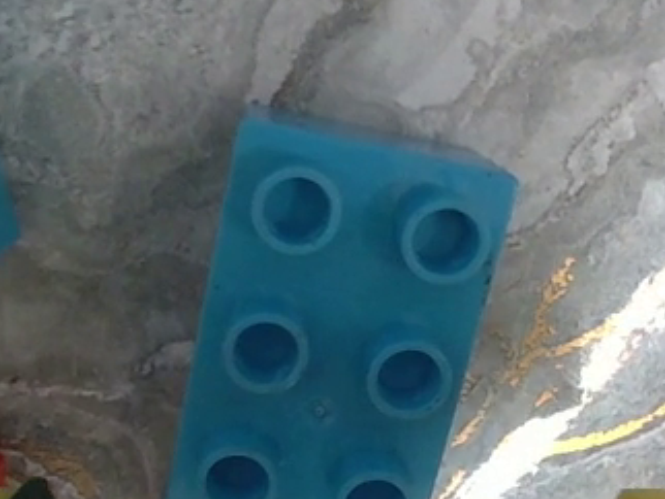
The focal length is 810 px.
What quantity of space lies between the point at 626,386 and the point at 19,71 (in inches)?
3.69

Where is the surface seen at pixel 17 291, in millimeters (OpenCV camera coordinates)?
(-43, 6, 108)

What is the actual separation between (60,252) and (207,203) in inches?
0.82

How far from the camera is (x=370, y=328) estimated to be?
9.1 centimetres

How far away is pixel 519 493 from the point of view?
121 millimetres

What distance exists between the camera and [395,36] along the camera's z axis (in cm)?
10.3

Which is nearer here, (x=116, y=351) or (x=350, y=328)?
(x=350, y=328)

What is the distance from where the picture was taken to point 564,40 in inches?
4.10

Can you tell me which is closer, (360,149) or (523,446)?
(360,149)

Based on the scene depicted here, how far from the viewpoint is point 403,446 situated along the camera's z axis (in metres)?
0.095

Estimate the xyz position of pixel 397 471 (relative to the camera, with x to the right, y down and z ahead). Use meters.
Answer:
(0.007, 0.025, 0.093)

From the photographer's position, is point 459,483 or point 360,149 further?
point 459,483

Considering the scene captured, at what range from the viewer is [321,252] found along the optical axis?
0.089 meters

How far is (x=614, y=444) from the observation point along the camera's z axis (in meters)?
0.120

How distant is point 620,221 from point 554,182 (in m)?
0.011

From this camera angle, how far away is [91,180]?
105 millimetres

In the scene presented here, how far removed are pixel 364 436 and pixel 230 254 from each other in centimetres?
2.6

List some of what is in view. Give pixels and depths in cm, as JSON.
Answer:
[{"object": "blue brick", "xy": [337, 384], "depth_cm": 9.3}]
